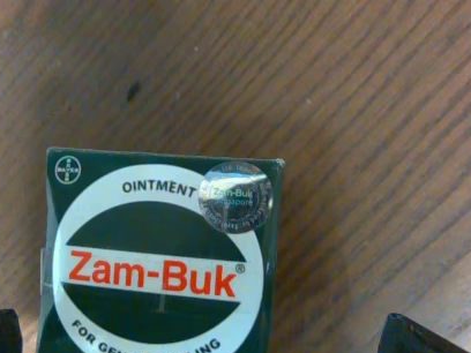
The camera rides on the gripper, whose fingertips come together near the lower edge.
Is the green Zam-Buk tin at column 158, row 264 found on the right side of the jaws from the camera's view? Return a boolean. false
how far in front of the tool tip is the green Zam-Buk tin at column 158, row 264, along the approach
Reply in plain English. Measured along the approach axis, the fingertips are short of the green Zam-Buk tin at column 158, row 264 by 0.7 cm.
